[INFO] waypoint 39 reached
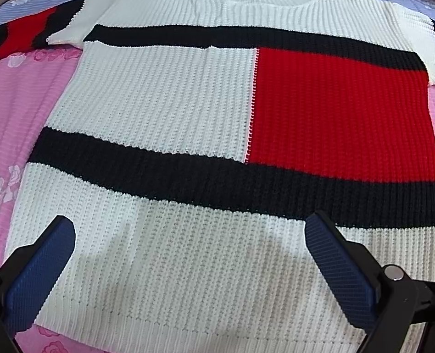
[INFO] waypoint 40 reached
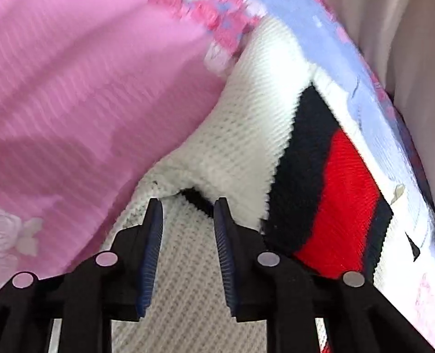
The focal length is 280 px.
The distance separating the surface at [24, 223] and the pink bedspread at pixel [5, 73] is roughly 89 millimetres.
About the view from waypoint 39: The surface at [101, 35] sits 331 millimetres from the camera.
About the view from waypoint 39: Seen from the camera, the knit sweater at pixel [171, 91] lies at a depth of 282 millimetres.
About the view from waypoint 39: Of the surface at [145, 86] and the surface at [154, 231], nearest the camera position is the surface at [154, 231].
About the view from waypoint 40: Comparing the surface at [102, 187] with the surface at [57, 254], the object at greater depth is the surface at [102, 187].
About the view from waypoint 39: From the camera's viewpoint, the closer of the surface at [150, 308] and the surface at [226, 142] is the surface at [150, 308].
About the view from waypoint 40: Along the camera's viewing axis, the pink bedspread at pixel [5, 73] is 122 millimetres out.
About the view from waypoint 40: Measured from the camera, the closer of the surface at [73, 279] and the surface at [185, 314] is the surface at [73, 279].
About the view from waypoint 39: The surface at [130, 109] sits 274 millimetres from the camera.
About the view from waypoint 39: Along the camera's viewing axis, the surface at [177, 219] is 225 millimetres out.
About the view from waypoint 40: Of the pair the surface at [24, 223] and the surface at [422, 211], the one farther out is the surface at [422, 211].
